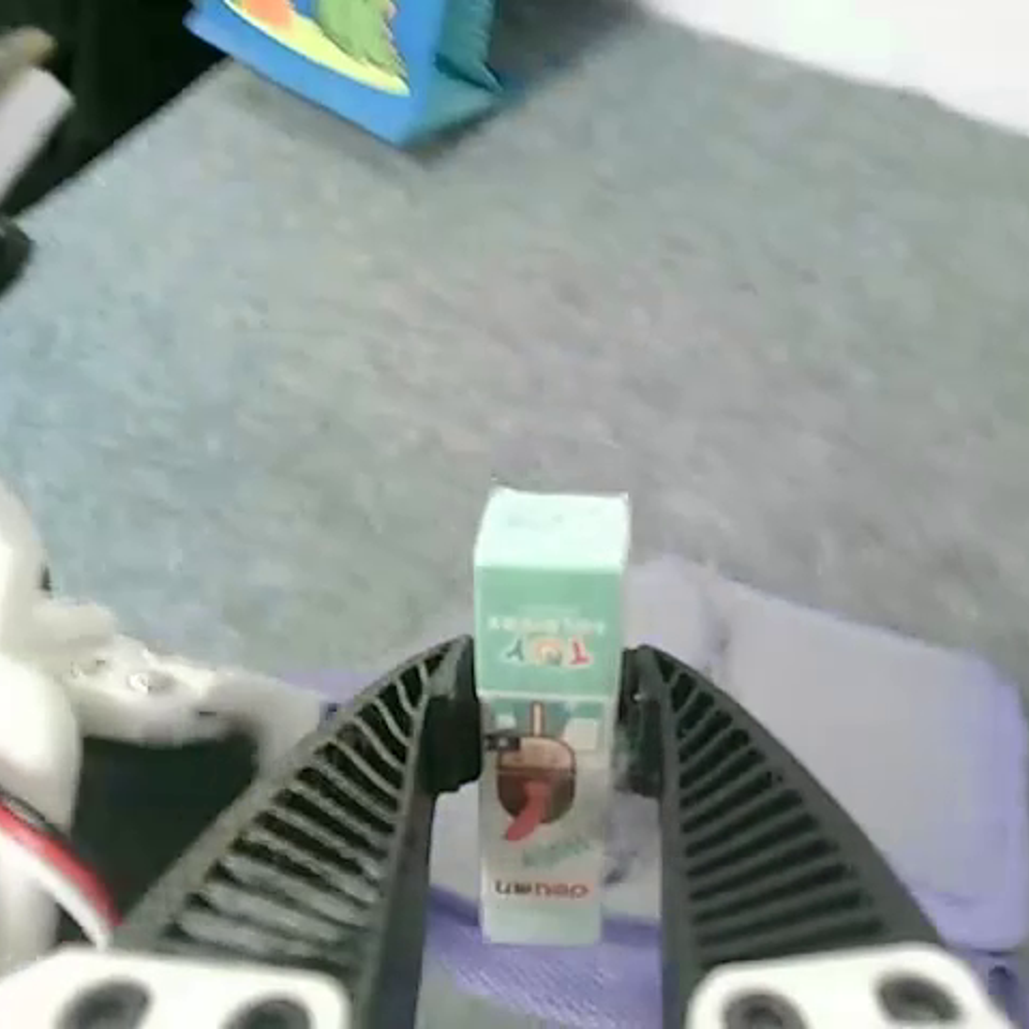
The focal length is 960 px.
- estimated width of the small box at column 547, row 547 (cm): 1.7
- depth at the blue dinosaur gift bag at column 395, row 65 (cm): 53.4
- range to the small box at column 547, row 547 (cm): 11.8
